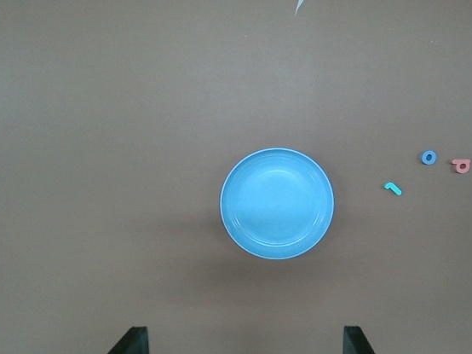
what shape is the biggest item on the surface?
round, like a circle

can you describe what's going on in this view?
a blue plate sits near the middle of a plain grayish-brown surface, with a few small blue, teal and pink pieces off to the right. two dark gripper tips show at the bottom edge, and a bit of something pale pokes in at the top.

how about the blue plate at (276, 203), up or down from the gripper's centerline in the gripper cam?
up

Going 70 centimeters along the direction the fingers point: short of the blue plate at (276, 203) still?
no

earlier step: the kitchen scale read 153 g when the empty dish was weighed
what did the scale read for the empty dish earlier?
153 g

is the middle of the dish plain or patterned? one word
plain

